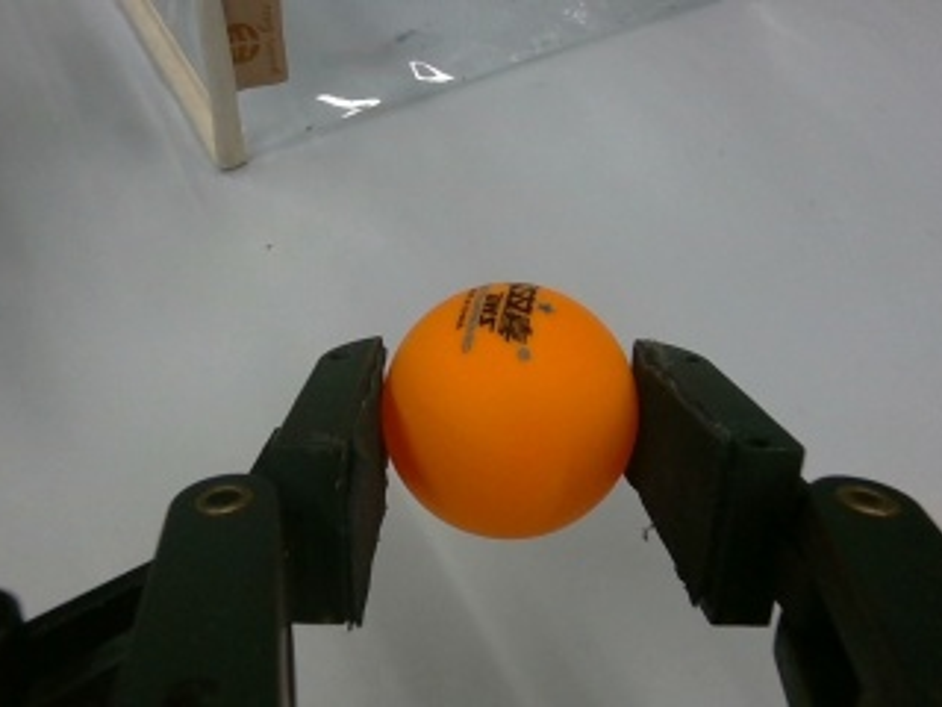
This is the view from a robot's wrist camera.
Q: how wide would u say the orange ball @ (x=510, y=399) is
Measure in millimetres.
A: 32 millimetres
